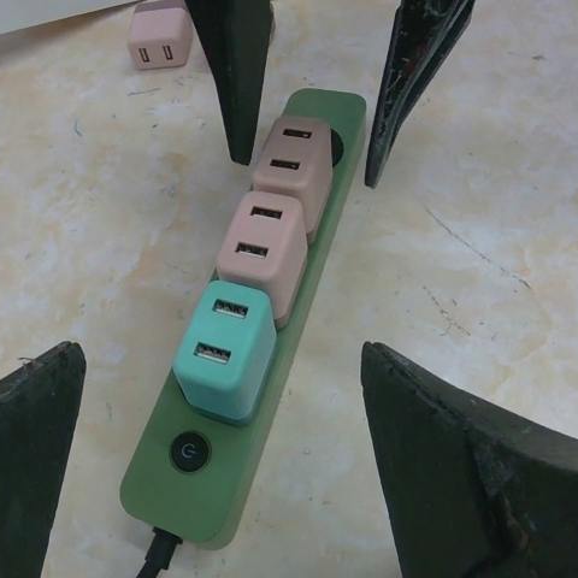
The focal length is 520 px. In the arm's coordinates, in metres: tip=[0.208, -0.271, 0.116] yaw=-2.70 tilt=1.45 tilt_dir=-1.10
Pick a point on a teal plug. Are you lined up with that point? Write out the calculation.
Teal plug: at (224, 354)
Spot straight below the gripper: (244, 403)
Error right in the image ≈ -0.004 m
Error up in the image ≈ 0.014 m
Image right, in the arm's axes = (cos(yaw), sin(yaw)) = (cos(-2.70), sin(-2.70)) = (-0.904, -0.427)
Image up, in the arm's axes = (-sin(yaw), cos(yaw)) = (0.427, -0.904)
Move = error right × image right + error up × image up = -0.004 × (-0.904, -0.427) + 0.014 × (0.427, -0.904) = (0.010, -0.011) m
Goal = tip + move = (0.208, -0.271) + (0.010, -0.011) = (0.218, -0.282) m
Length of the move = √(0.010² + (-0.011)²) = 0.015 m
Lined up (within 0.02 m)? 0.015 < 0.02, so yes
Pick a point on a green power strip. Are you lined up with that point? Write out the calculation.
Green power strip: at (192, 502)
Spot straight below the gripper: (244, 403)
Error right in the image ≈ -0.027 m
Error up in the image ≈ -0.025 m
Image right, in the arm's axes = (cos(yaw), sin(yaw)) = (cos(-2.70), sin(-2.70)) = (-0.904, -0.427)
Image up, in the arm's axes = (-sin(yaw), cos(yaw)) = (0.427, -0.904)
Move = error right × image right + error up × image up = -0.027 × (-0.904, -0.427) + (-0.025) × (0.427, -0.904) = (0.014, 0.034) m
Goal = tip + move = (0.208, -0.271) + (0.014, 0.034) = (0.222, -0.237) m
Length of the move = √(0.014² + 0.034²) = 0.037 m
Lined up (within 0.02 m)? 0.037 ≥ 0.02, so no
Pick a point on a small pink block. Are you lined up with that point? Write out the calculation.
Small pink block: at (160, 24)
Spot straight below the gripper: (244, 403)
Error right in the image ≈ -0.059 m
Error up in the image ≈ 0.297 m
Image right, in the arm's axes = (cos(yaw), sin(yaw)) = (cos(-2.70), sin(-2.70)) = (-0.904, -0.427)
Image up, in the arm's axes = (-sin(yaw), cos(yaw)) = (0.427, -0.904)
Move = error right × image right + error up × image up = -0.059 × (-0.904, -0.427) + 0.297 × (0.427, -0.904) = (0.180, -0.243) m
Goal = tip + move = (0.208, -0.271) + (0.180, -0.243) = (0.388, -0.514) m
Length of the move = √(0.180² + (-0.243)²) = 0.302 m
Lined up (within 0.02 m)? 0.302 ≥ 0.02, so no
